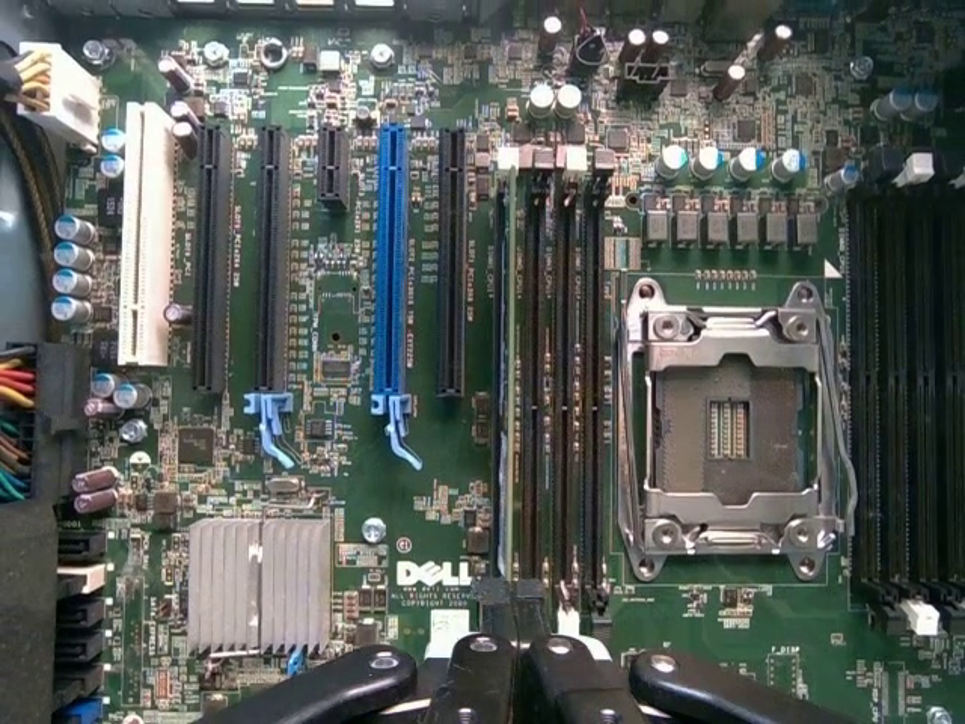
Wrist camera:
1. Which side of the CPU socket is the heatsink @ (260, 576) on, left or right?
left
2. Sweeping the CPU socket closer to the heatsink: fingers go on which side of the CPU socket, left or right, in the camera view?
right
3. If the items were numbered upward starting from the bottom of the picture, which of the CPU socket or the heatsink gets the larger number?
the CPU socket
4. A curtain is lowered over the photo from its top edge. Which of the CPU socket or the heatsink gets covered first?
the CPU socket
